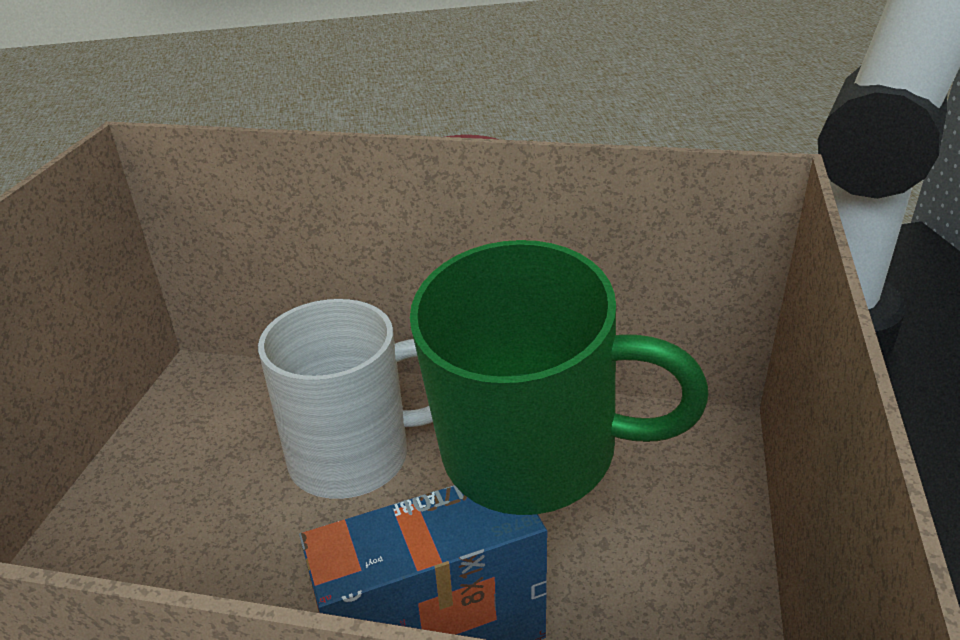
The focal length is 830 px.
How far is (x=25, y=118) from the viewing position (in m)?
3.493

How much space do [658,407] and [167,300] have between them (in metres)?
0.331

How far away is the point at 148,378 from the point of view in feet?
1.791

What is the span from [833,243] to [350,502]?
0.924ft

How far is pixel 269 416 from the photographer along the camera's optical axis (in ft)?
1.710

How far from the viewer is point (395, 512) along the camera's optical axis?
352mm

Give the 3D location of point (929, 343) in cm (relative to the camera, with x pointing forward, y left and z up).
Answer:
(56.0, -30.5, -1.6)

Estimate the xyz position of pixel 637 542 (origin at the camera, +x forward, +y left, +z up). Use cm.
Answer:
(43.0, -8.2, -11.6)

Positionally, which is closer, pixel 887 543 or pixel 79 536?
pixel 887 543

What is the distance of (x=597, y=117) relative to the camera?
3264mm

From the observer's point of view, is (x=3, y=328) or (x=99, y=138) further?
(x=99, y=138)

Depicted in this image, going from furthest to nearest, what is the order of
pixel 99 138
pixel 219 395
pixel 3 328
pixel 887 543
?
1. pixel 219 395
2. pixel 99 138
3. pixel 3 328
4. pixel 887 543

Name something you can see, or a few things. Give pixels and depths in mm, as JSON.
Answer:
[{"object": "mug", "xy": [341, 410], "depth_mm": 426}]

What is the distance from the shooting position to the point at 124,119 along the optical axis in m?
3.440

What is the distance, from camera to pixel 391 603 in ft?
1.086

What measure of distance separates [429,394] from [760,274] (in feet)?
0.734

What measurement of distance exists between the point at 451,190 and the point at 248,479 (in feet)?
0.666

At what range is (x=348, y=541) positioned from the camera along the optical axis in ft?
1.118
